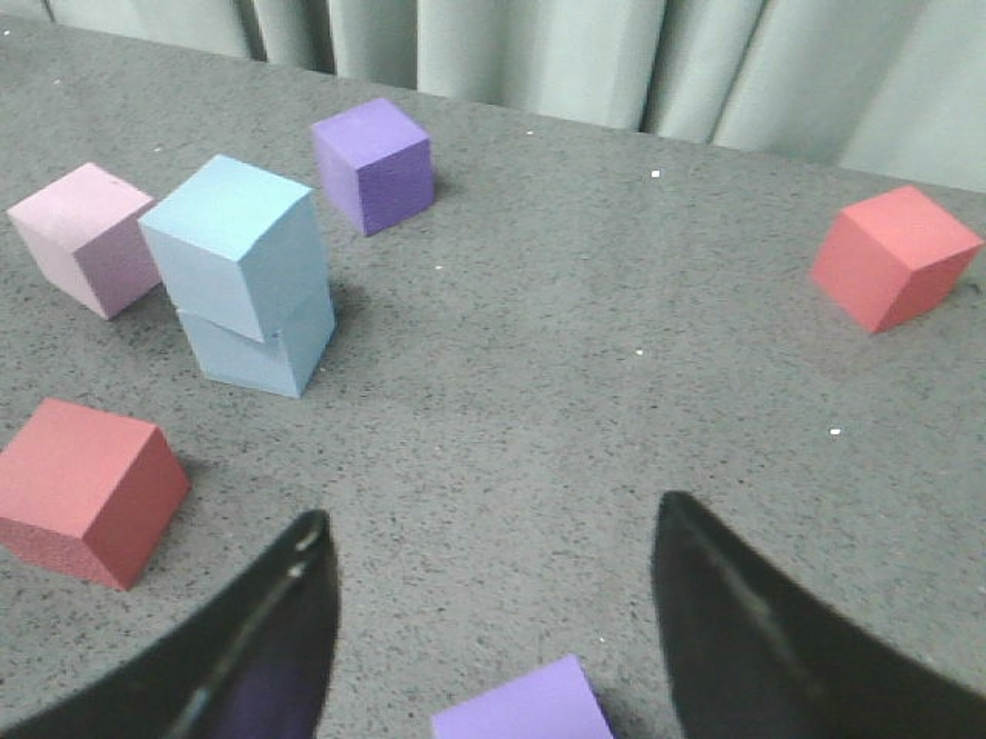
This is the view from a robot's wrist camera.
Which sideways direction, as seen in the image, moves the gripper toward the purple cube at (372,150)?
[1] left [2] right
[1] left
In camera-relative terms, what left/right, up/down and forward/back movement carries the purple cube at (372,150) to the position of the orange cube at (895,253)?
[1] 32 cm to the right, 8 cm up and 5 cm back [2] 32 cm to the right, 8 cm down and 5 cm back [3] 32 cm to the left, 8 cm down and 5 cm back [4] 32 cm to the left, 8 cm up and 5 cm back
[2] 32 cm to the right, 8 cm down and 5 cm back
